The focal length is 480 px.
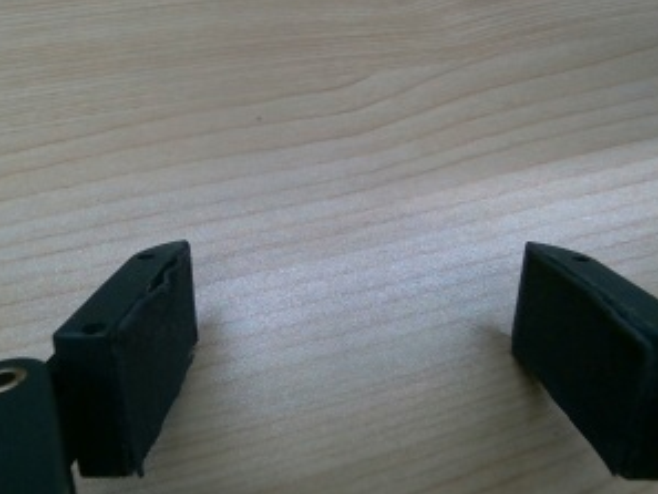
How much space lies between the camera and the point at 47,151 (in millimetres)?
129

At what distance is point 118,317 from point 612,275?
0.249 ft

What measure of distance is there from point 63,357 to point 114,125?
0.304 ft

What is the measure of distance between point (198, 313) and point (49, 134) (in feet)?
0.238

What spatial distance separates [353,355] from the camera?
4.15 inches

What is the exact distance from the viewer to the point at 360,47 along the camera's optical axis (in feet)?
0.503

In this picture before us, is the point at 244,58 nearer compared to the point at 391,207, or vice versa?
the point at 391,207

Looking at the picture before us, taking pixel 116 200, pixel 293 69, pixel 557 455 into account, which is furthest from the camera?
pixel 293 69

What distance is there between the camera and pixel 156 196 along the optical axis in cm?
12.4

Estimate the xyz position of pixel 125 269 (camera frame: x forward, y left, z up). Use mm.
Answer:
(78, 34, -4)

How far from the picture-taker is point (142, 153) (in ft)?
0.427

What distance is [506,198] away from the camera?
5.00 inches

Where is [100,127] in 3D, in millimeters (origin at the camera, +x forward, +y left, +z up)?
(134, 65, 34)

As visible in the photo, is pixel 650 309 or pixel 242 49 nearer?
pixel 650 309

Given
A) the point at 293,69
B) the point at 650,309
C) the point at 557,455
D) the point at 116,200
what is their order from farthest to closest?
1. the point at 293,69
2. the point at 116,200
3. the point at 557,455
4. the point at 650,309

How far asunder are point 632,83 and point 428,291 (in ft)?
0.323

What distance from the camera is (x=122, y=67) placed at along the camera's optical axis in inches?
5.75

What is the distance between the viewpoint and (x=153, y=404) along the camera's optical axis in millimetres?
72

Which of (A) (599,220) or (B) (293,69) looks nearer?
(A) (599,220)

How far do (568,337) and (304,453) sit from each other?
0.053m

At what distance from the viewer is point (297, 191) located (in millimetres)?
126

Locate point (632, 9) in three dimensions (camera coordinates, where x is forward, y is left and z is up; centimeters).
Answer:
(16.7, -10.3, 8.1)

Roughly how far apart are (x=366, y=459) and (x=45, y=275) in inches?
3.33
